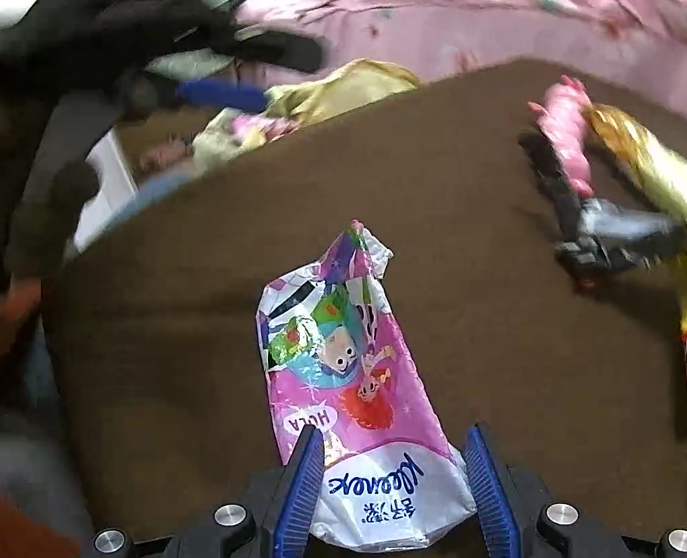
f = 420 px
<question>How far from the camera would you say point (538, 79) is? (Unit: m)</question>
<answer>Approximately 0.377 m.</answer>
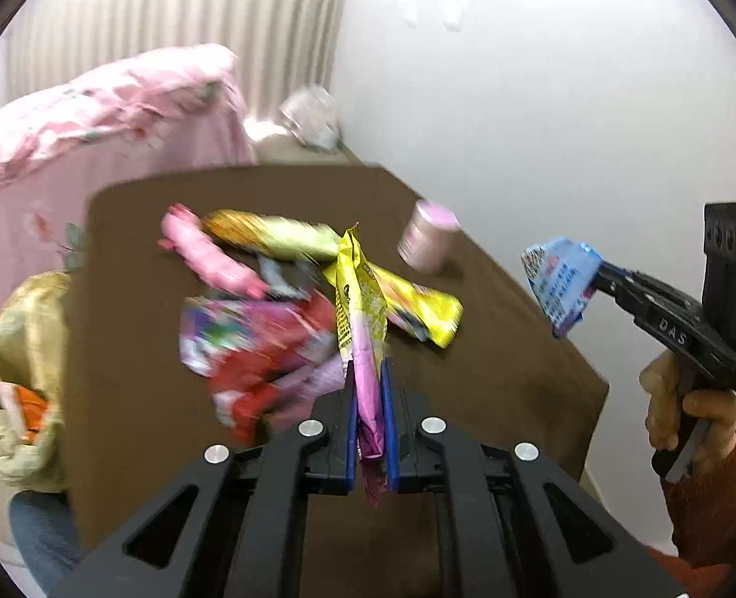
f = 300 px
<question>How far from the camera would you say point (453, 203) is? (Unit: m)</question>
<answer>Approximately 1.026 m.</answer>
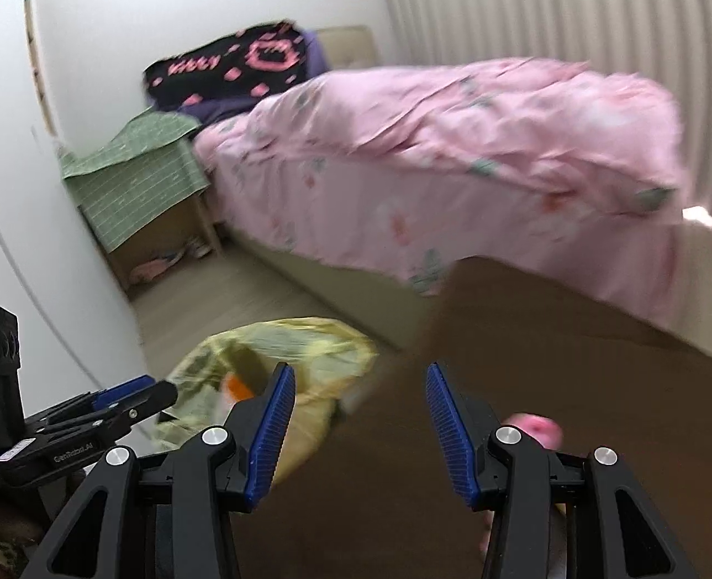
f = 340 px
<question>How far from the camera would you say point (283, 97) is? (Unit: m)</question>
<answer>Approximately 0.773 m.</answer>
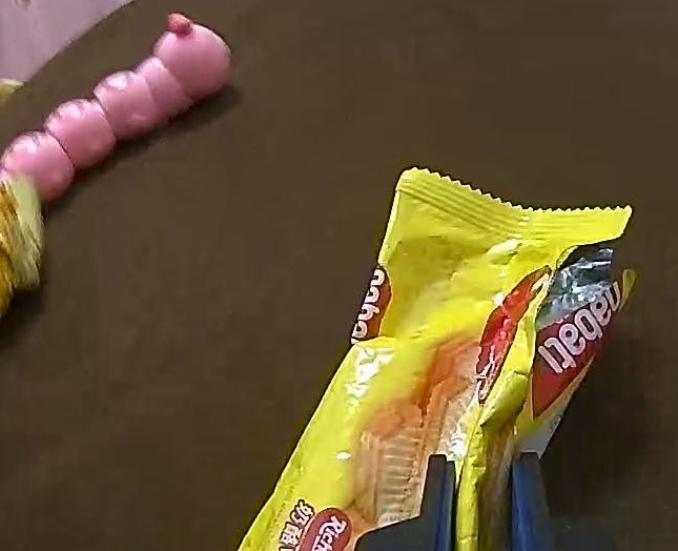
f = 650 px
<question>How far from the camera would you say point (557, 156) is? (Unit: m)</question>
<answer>Approximately 0.214 m.</answer>
